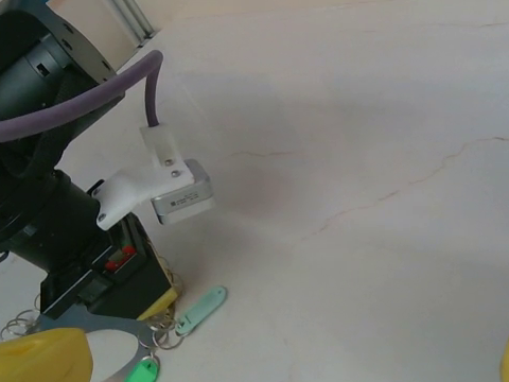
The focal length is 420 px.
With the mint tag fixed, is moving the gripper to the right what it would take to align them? No
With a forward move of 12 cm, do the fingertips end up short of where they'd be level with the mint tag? Yes
